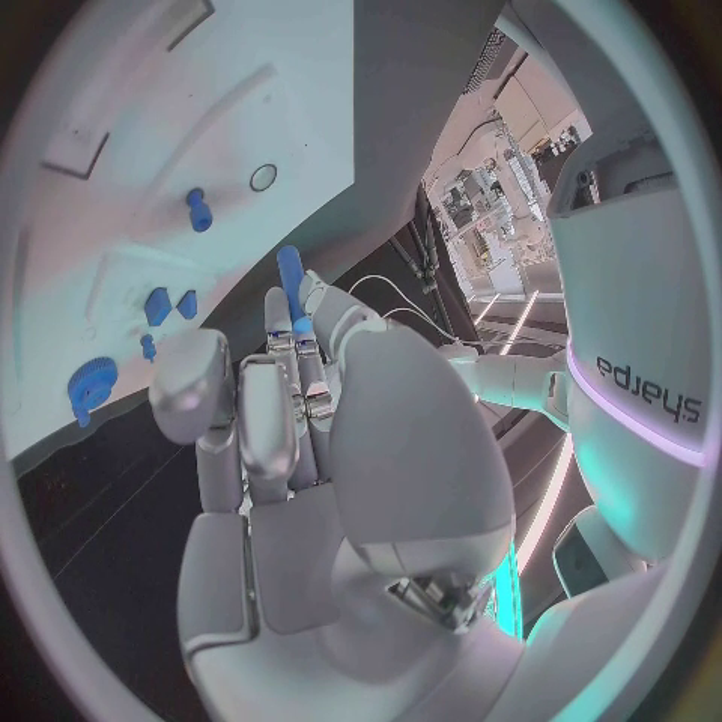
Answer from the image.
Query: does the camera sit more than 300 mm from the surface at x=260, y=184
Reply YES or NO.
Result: NO.
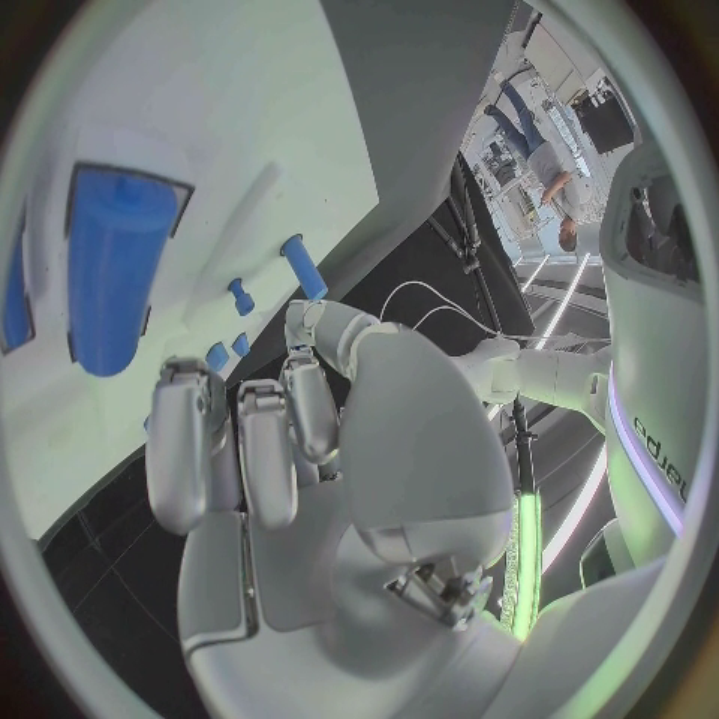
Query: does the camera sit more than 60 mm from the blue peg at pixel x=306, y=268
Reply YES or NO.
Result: YES.
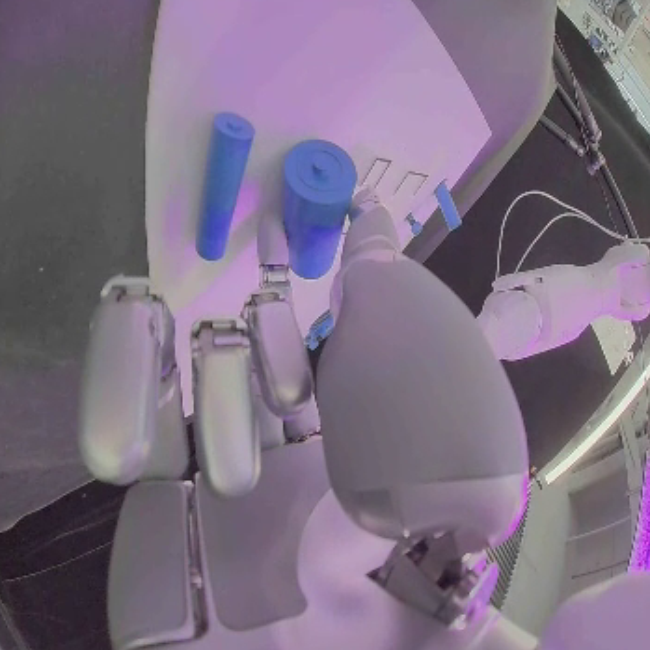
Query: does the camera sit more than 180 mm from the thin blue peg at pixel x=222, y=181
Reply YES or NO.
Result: NO.
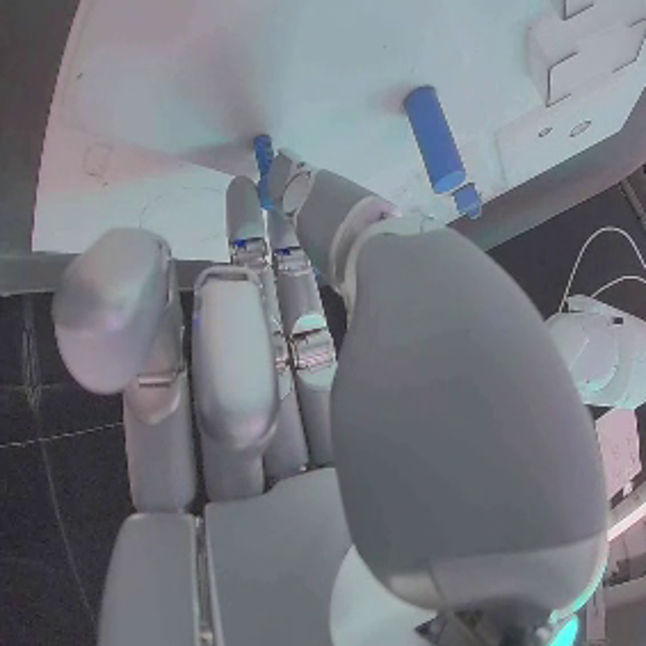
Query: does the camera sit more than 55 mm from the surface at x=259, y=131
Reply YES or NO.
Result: YES.
